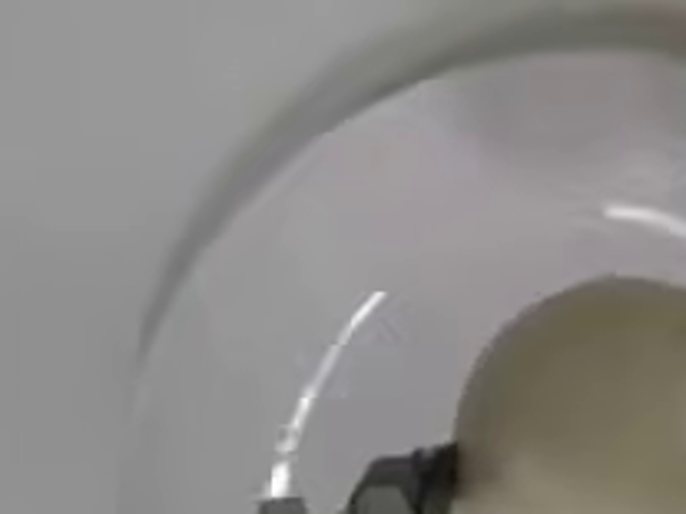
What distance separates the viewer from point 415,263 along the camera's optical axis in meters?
0.38

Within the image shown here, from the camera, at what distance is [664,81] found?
0.35m

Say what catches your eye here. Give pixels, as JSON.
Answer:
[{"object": "bun", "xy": [624, 426]}]

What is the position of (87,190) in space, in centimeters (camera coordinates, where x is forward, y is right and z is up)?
(39.4, -8.3, 2.3)

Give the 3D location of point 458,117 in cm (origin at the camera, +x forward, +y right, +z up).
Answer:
(36.2, 3.9, 4.6)

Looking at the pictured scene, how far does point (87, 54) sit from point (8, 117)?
3.3 centimetres

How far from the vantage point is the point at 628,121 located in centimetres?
36.1

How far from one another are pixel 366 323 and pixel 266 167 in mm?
63

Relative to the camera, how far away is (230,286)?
368mm

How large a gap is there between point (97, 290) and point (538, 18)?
0.18 m

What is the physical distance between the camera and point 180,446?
1.225ft

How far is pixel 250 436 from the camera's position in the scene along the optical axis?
37.9cm

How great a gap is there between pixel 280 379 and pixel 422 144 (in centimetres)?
9.1

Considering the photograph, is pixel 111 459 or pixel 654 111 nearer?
pixel 654 111

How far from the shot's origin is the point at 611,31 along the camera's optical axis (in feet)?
1.24

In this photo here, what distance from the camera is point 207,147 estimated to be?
1.280ft
